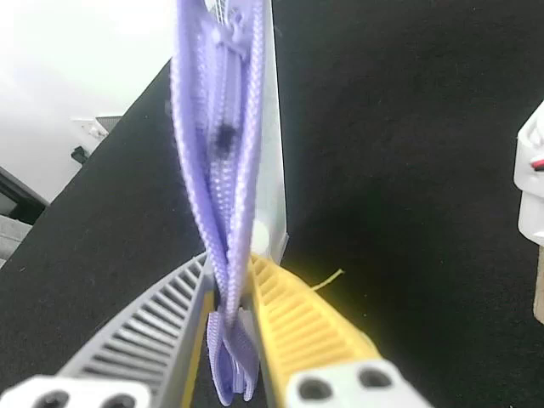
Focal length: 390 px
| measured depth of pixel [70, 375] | 77 mm |
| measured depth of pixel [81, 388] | 72 mm |
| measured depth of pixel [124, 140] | 534 mm |
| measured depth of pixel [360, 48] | 418 mm |
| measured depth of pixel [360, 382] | 76 mm |
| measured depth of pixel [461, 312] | 223 mm |
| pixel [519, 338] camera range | 204 mm |
